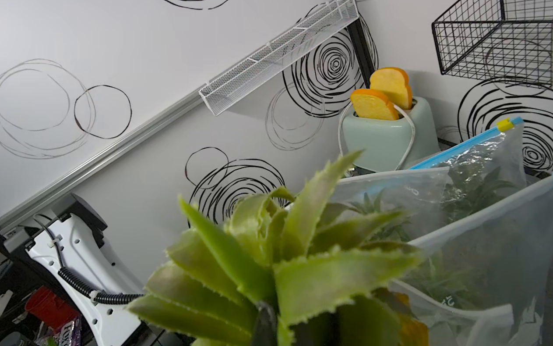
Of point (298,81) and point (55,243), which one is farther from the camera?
point (298,81)
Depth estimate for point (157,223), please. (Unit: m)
roughly 0.835m
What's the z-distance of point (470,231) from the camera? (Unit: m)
roughly 0.281m
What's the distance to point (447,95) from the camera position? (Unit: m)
roughly 0.719m
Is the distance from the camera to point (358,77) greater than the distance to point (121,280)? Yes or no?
yes
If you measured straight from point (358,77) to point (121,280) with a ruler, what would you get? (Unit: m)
roughly 0.821m
